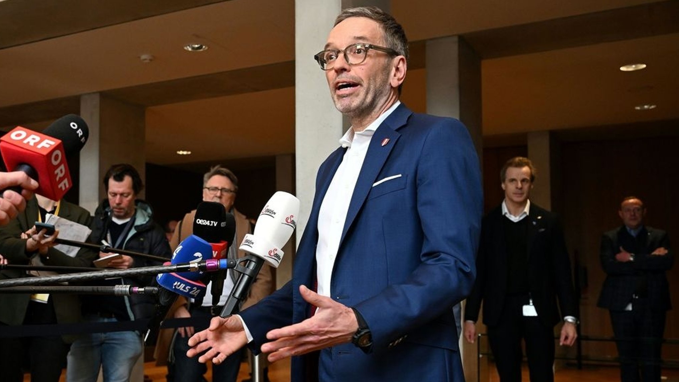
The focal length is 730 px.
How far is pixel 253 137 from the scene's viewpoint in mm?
10788

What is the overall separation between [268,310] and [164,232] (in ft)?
8.06

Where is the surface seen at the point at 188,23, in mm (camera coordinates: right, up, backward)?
(-1148, 1276, -5577)

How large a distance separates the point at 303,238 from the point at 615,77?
6355 mm

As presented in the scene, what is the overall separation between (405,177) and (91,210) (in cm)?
641

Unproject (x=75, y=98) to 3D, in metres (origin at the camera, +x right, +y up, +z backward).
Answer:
(-2.82, 0.99, -7.81)

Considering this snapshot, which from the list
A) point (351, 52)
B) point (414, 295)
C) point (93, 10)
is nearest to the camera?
point (414, 295)

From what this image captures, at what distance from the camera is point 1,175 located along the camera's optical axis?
134cm

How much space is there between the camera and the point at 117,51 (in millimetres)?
6225

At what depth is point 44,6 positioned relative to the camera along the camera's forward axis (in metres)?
4.98

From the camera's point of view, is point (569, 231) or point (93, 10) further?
point (569, 231)

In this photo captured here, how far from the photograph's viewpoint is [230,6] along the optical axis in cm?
518

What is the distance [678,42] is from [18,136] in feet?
19.6

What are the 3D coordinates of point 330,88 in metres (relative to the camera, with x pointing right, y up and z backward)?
(-0.02, 0.24, -1.73)

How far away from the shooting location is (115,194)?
12.7 ft

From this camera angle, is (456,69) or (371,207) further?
(456,69)

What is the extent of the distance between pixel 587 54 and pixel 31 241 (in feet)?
16.7

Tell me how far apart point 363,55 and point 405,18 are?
375 cm

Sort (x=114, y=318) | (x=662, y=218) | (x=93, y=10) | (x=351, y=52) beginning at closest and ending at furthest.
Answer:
(x=351, y=52), (x=114, y=318), (x=93, y=10), (x=662, y=218)

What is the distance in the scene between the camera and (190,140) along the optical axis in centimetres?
1089

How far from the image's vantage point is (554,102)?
8360 mm

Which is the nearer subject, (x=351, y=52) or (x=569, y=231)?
(x=351, y=52)

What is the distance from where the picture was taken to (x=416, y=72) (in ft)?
23.3
